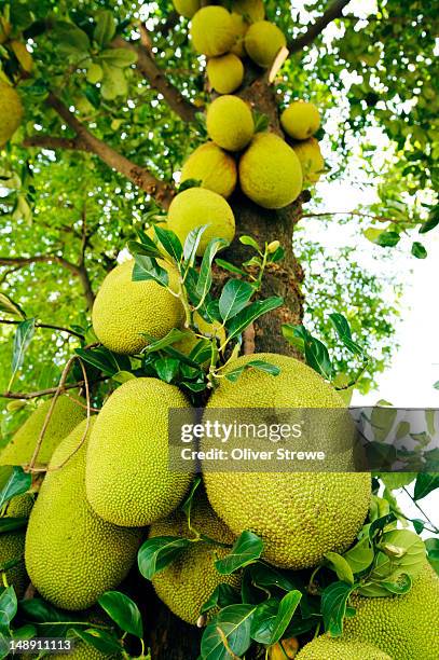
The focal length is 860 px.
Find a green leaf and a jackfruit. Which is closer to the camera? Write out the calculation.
Green leaf: at (21, 345), depth: about 158.9 cm
Jackfruit: at (287, 494), depth: about 130.6 cm
Depths: 130.6 < 158.9
Closer to the camera: jackfruit
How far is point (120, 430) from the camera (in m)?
1.41
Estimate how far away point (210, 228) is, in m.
1.96
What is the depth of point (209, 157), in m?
2.31
